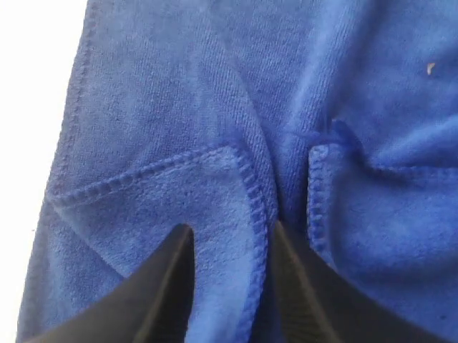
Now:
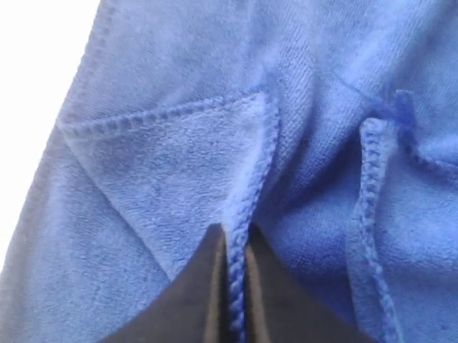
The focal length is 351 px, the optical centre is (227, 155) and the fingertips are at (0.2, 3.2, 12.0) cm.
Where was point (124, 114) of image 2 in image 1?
[104, 179]
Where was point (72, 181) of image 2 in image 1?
[67, 244]
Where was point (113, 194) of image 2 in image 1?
[103, 251]
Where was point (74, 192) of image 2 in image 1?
[71, 254]
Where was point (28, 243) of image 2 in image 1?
[37, 308]
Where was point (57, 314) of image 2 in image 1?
out of view
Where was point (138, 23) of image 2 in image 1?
[104, 97]
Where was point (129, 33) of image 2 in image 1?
[97, 107]
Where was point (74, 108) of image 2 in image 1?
[59, 180]
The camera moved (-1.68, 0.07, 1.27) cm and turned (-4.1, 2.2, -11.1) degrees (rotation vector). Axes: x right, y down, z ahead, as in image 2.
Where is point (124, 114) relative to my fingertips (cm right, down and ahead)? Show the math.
Match in image 1: (104, 179)
Lens distortion: small
Corrected for the turn = (104, 179) rotated by (4.1, -2.2, 11.1) degrees = (89, 128)
Shift in x = 89 - 124 = -35 px
Pixels from centre = 89 - 227 = -138 px
Depth = (focal length * move right - pixels from centre * move ahead) / shift = (351 * (-1.68) - (-138) * 1.27) / (-35) = (-589.68 - (-175.26)) / (-35) = -414.42 / (-35) = 11.8 cm
Right of the camera = (x - centre x) * depth / focal length = (124 - 227) * 11.8 / 351 = -3.5 cm
Down from the camera = (y - centre y) * depth / focal length = (114 - 155) * 11.8 / 351 = -1.4 cm
Offset = (right, down, depth) - fingertips = (-3.5, -1.4, 11.8) - (0.2, 3.2, 12.0) = (-3.7, -4.6, -0.2) cm
Would the fingertips close on that exact spot? no
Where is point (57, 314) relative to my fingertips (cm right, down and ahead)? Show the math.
Match in image 1: out of view, so can't triangulate
Depth by eye ≈ 13.2 cm
Right of the camera = (x - centre x) * depth / focal length = (57 - 227) * 13.2 / 351 = -6.4 cm
Down from the camera = (y - centre y) * depth / focal length = (314 - 155) * 13.2 / 351 = 6.0 cm
Offset = (right, down, depth) - fingertips = (-6.4, 6.0, 13.2) - (0.2, 3.2, 12.0) = (-6.6, 2.8, 1.2) cm
Would the fingertips close on that exact spot? no
